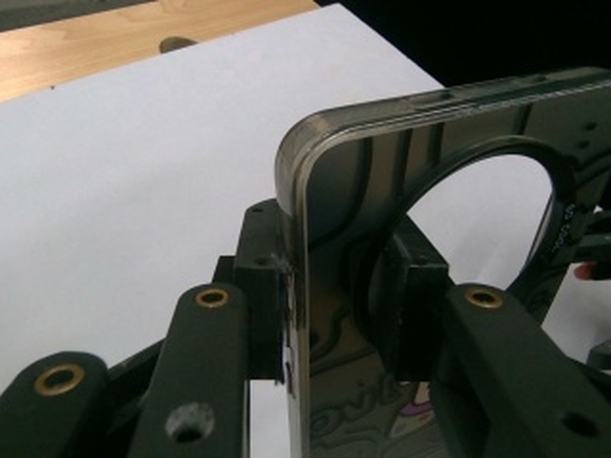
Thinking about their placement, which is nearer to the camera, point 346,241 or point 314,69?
point 346,241

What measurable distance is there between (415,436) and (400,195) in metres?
0.084

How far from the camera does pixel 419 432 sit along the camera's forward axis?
0.386 feet

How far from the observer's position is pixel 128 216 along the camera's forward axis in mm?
280

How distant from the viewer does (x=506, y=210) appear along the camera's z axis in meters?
0.433

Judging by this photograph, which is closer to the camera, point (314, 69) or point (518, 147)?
point (518, 147)

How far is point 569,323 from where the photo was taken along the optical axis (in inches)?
14.77

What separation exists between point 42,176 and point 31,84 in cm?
12.2

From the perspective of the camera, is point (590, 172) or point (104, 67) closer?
point (590, 172)

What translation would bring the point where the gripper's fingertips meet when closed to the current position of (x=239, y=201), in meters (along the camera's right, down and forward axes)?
(-0.054, -0.024, 0.211)

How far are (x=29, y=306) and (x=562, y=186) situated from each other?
0.849ft

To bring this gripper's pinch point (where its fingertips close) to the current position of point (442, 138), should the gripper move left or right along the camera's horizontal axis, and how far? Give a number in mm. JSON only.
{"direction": "right", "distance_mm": 18}

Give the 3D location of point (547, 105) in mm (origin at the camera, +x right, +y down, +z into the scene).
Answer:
(39, -20, 70)

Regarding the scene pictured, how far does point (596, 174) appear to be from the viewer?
0.276 ft

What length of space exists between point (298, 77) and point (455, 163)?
401mm

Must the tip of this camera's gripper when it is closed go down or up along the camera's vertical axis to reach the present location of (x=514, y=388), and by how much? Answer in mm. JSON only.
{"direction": "down", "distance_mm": 18}

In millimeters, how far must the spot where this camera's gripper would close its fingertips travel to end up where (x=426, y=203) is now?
309

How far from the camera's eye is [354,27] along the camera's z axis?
21.26 inches

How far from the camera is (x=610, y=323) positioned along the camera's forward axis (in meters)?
0.393

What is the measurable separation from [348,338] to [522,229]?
0.402 meters

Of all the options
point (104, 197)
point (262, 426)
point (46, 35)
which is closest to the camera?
point (262, 426)

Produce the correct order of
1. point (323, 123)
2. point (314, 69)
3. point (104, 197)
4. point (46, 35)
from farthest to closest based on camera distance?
point (314, 69)
point (46, 35)
point (104, 197)
point (323, 123)

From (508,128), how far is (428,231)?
318 mm

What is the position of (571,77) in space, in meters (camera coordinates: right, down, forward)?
(0.046, -0.026, 0.074)

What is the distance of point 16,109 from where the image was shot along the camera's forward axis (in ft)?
0.968

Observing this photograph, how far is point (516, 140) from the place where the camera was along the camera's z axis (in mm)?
71

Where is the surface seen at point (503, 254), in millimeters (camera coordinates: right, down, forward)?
(182, 24, 395)
